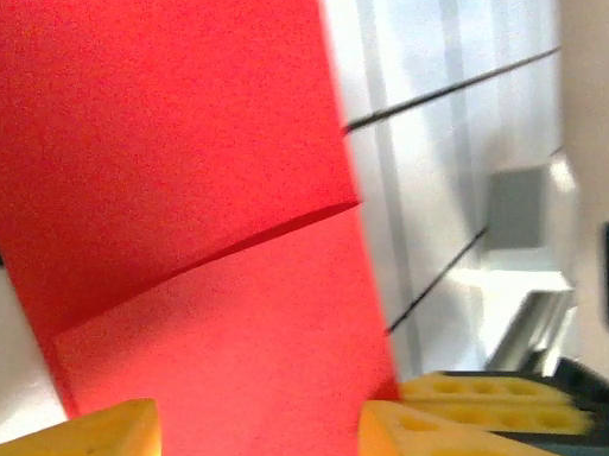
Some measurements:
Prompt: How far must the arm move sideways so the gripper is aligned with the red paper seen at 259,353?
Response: 0.1 centimeters to the right

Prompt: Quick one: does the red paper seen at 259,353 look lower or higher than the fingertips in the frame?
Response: higher

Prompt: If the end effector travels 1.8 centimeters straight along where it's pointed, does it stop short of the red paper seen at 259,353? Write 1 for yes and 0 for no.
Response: 1

